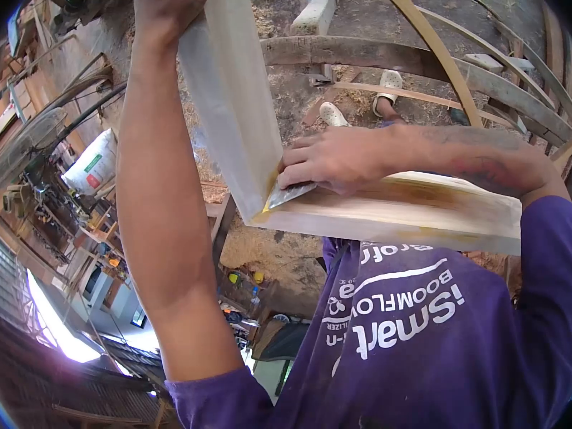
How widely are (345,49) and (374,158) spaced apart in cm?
18.4

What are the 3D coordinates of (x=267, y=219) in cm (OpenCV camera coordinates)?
(-2.9, 0.7, 33.9)

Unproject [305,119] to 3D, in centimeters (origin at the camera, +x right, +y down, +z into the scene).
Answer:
(11.2, -54.7, 118.5)

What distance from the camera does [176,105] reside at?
148 millimetres

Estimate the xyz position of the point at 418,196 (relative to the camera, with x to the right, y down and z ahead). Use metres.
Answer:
(0.197, -0.027, 0.286)

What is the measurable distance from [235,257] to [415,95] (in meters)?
2.202

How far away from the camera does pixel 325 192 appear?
1.058 ft

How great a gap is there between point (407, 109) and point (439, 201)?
0.981 meters

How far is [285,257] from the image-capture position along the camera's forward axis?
252.8 centimetres

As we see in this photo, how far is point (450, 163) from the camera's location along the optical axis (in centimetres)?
18.9

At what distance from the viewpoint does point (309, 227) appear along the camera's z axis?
1.096 ft

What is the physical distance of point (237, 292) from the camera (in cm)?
216.7

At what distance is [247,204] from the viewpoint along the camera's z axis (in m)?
0.325

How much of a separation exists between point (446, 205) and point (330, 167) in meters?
0.199

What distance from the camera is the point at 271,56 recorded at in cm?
29.0

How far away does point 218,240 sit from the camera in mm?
1719
